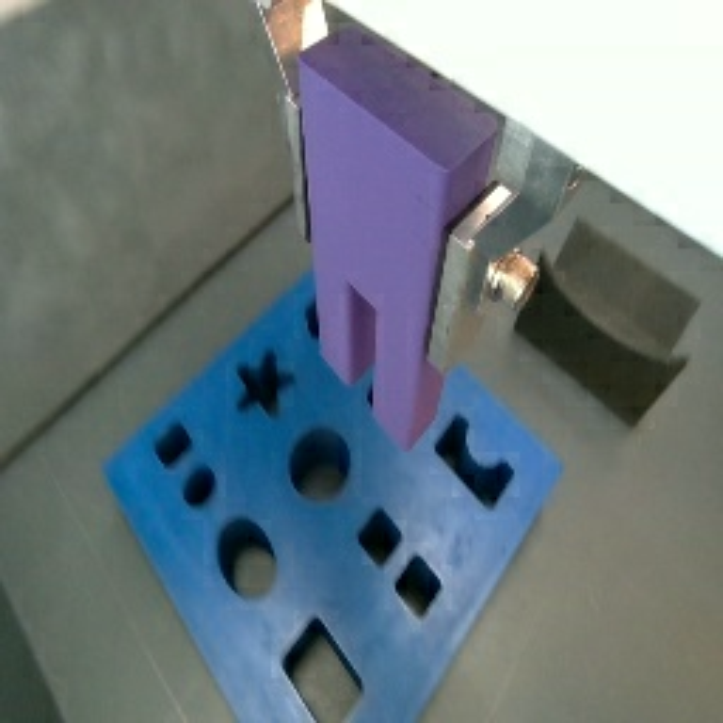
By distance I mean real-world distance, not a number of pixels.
Can you estimate how far point (x=538, y=168) is from point (x=312, y=422)?
The segment joining point (x=312, y=422) and point (x=538, y=168) has a length of 9.6 in.
Point (x=560, y=354): how much farther than point (x=538, y=168)?
Subtracting the depth of point (x=538, y=168) from that of point (x=560, y=354) gives 11.8 in.
which one is more distant point (x=91, y=650) or point (x=600, y=388)
From the camera's viewpoint, the farther of point (x=91, y=650) and point (x=600, y=388) is point (x=600, y=388).
Is the distance from the camera to point (x=139, y=684) greater than the distance to point (x=698, y=506)? (yes/no)
No
How far from the camera would you say point (x=312, y=422) is?
The camera sees point (x=312, y=422) at a depth of 12.6 in.
What is the direct line distance between point (x=698, y=506) and point (x=91, y=650)?
distance from point (x=698, y=506) to point (x=91, y=650) is roughly 18.1 in
